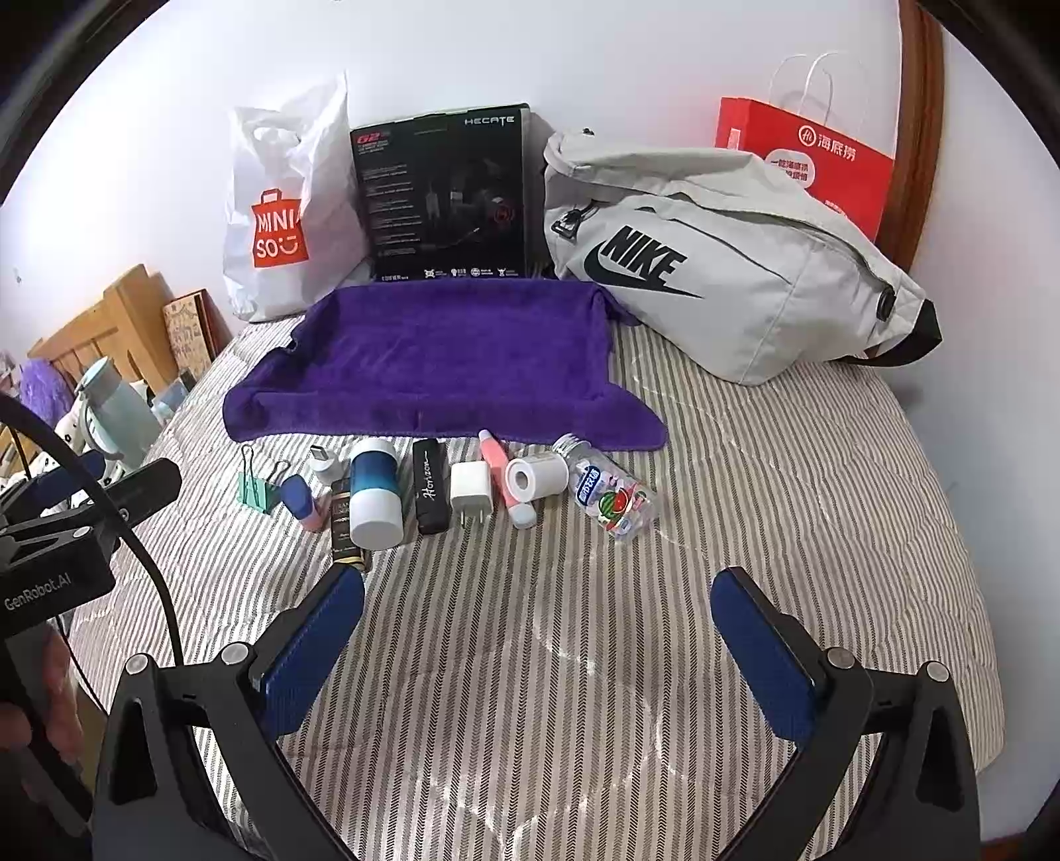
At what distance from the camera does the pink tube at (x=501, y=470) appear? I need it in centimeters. 28.4 centimeters
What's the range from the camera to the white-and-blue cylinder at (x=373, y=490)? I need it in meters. 0.248 meters
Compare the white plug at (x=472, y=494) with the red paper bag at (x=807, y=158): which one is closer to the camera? the white plug
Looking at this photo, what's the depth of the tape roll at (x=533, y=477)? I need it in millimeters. 254 millimeters
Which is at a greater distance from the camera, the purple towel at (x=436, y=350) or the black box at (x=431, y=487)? the purple towel
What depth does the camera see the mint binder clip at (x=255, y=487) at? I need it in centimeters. 27.4 centimeters
